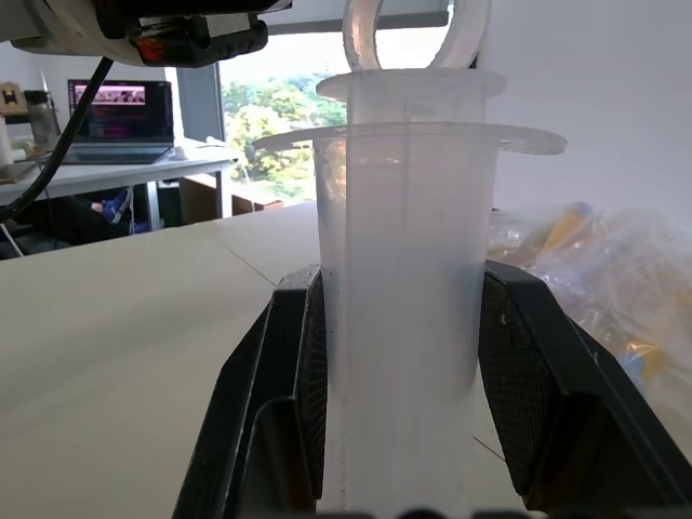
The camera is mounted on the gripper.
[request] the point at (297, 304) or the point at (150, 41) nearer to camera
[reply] the point at (297, 304)
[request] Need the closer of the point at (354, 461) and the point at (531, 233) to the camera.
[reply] the point at (354, 461)
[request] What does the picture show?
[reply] A black two-fingered gripper holds a translucent plastic syringe over a pale tabletop, with a laptop on a desk and a bright window behind.
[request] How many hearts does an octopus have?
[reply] An octopus has three hearts.
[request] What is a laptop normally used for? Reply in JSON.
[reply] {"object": "laptop", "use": "portable computing, such as writing, programming and browsing the web"}
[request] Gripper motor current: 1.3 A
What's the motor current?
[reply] 1.3 A
